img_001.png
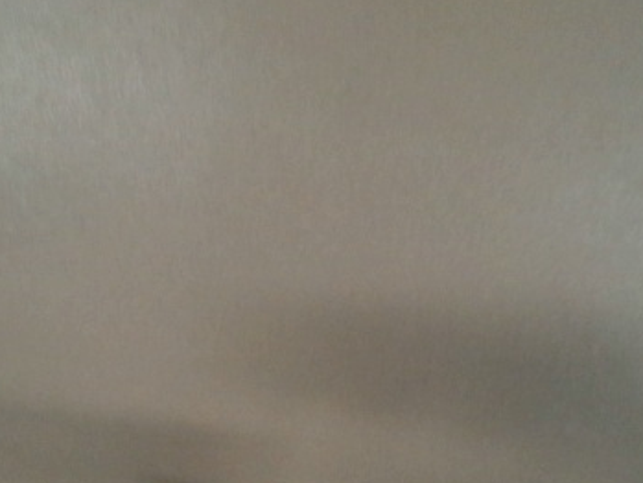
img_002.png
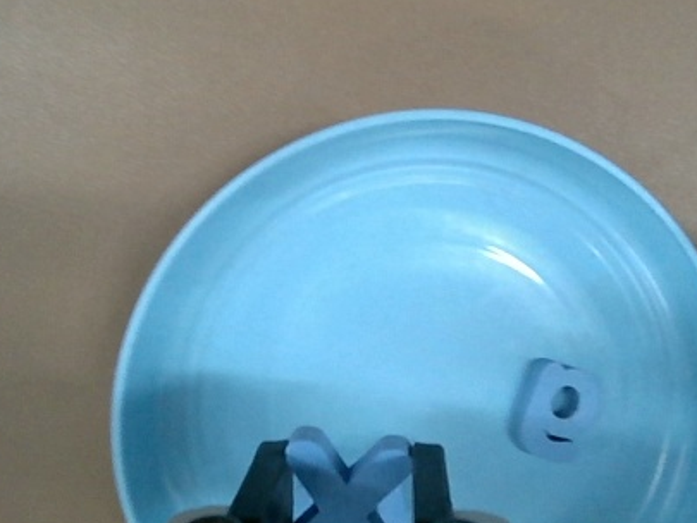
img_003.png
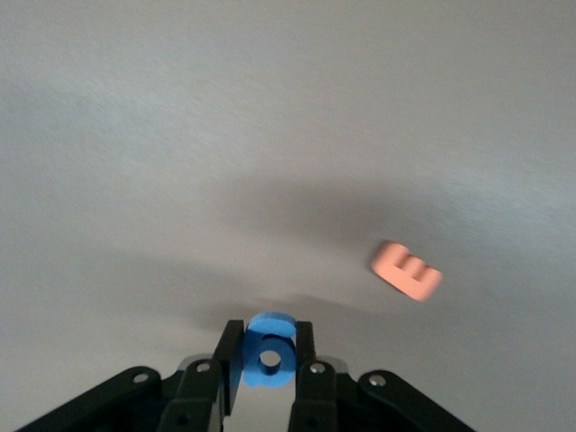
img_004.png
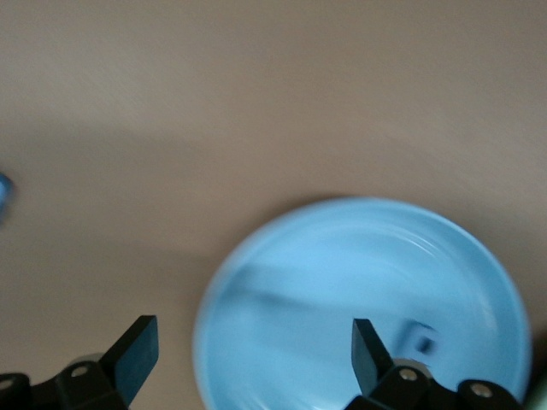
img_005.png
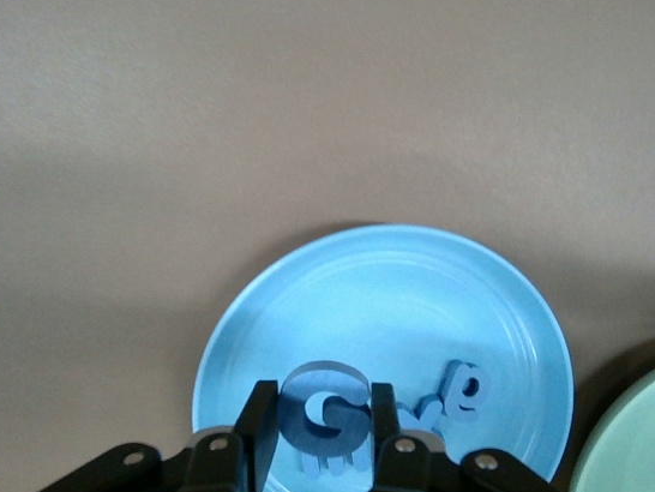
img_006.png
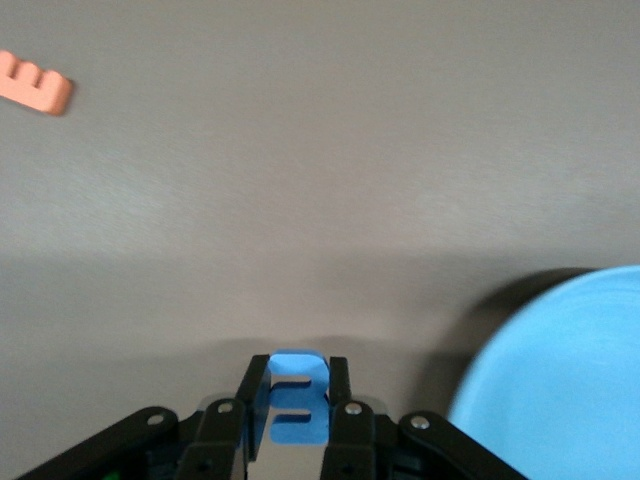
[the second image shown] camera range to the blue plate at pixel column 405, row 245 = 0.22 meters
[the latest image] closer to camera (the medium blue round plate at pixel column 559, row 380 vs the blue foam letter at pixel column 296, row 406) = the blue foam letter
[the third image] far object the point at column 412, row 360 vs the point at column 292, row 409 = the point at column 412, row 360
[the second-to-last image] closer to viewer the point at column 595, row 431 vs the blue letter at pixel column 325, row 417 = the blue letter at pixel column 325, row 417
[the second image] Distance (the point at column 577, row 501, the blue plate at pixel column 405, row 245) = 0.11 meters
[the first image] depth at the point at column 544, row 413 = 0.22 meters
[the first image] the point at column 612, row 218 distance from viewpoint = 0.22 meters
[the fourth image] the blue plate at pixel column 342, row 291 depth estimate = 0.21 meters
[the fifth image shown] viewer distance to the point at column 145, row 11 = 0.23 meters
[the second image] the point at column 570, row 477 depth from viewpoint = 0.22 meters
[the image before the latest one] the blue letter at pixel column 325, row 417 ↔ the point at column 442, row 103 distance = 0.17 meters
